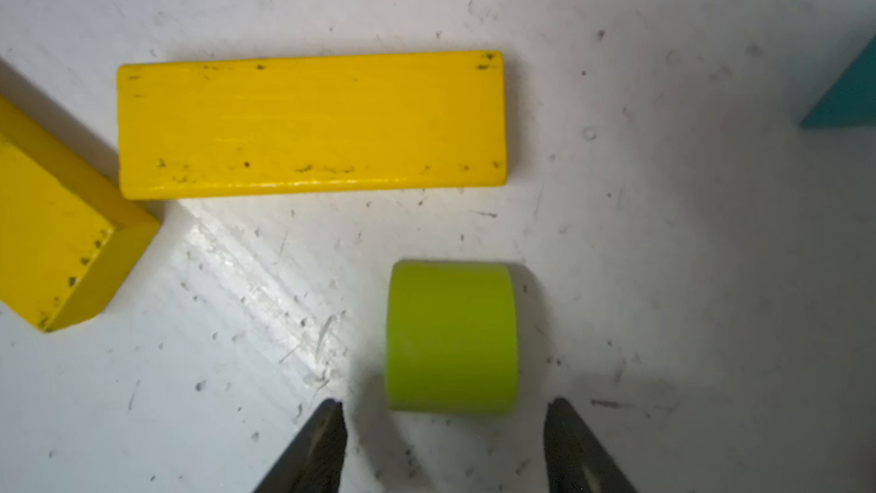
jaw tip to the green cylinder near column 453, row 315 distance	0.027m
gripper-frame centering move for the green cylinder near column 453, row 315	right: 0.001m and up: 0.026m
